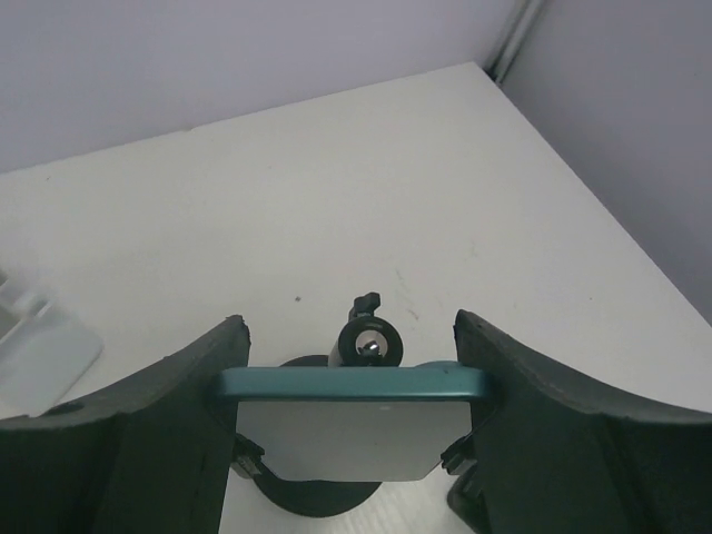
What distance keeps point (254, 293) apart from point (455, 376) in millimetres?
302

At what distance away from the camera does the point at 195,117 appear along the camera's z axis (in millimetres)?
459

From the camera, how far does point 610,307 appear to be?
1.448 feet

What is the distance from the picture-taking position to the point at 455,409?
4.16 inches

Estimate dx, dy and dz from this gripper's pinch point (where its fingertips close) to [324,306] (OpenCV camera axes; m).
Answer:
(-0.028, 0.012, 0.239)

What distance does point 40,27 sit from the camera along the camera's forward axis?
329mm

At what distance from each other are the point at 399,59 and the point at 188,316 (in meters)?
0.41

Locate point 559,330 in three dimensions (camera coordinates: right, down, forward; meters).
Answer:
(0.195, 0.056, 0.418)

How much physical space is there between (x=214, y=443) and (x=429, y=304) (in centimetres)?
31.5

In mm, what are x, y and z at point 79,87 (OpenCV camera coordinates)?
(-244, -163, 378)

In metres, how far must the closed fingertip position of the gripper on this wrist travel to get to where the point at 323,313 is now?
0.24

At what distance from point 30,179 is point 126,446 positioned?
1.441 ft

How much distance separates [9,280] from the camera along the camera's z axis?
11.53 inches

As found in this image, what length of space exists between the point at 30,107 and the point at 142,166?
0.318ft

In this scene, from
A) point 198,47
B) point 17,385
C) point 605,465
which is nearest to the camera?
point 605,465

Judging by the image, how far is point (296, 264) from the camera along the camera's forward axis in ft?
1.32

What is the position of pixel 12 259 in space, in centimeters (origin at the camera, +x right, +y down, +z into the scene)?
(-28.8, -1.1, 35.9)

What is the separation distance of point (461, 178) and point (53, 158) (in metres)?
0.42

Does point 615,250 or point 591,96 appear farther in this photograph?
point 591,96

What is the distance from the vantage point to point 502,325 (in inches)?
16.15

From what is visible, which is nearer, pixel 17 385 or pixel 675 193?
pixel 17 385

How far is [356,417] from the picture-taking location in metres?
0.11

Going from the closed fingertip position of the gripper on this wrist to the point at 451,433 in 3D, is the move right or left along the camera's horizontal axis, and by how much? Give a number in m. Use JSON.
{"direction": "right", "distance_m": 0.029}

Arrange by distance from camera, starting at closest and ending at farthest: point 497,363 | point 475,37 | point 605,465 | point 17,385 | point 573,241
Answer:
point 605,465
point 497,363
point 17,385
point 573,241
point 475,37

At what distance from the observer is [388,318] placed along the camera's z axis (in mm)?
392

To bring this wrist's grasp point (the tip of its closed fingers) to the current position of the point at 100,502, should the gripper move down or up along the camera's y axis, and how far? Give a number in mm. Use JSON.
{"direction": "down", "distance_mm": 17}

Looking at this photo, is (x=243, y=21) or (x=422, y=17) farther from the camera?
(x=422, y=17)
